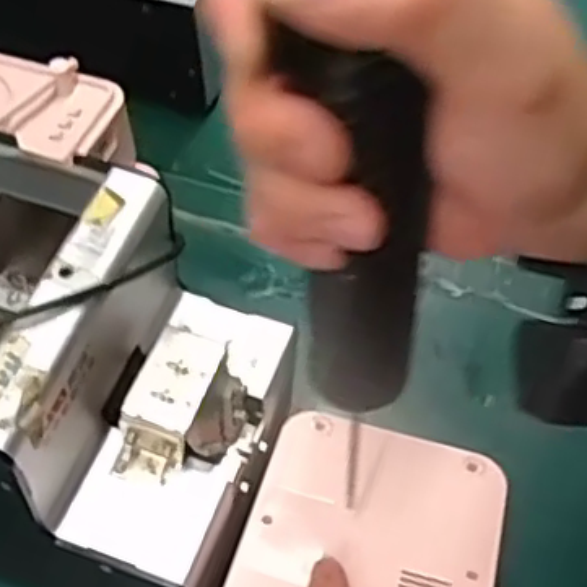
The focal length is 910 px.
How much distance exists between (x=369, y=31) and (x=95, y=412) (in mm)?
216

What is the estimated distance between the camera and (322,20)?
0.18 m

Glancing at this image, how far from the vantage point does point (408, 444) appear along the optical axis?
39.4cm

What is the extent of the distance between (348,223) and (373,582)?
0.18 metres

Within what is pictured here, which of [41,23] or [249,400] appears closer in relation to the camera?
[249,400]

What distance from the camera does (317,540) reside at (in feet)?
1.18

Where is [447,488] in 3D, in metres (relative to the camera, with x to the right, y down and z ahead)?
(0.064, 0.082, 0.380)

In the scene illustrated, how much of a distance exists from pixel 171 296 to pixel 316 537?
0.12m

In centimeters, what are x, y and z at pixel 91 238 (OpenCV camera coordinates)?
(-7.3, -2.0, 32.5)

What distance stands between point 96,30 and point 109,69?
0.03 metres

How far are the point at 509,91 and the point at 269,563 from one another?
220 millimetres

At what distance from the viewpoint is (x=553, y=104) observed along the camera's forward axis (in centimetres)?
20.6

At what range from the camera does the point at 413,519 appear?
0.37 meters

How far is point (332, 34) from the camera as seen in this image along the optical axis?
0.605 ft

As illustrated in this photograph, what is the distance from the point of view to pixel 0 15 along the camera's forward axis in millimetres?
572

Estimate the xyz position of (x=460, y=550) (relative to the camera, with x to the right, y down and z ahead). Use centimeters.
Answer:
(6.6, 10.2, 35.8)

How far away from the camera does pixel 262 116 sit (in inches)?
8.72

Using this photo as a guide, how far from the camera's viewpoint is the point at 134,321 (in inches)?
15.07

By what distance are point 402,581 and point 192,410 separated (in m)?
0.10
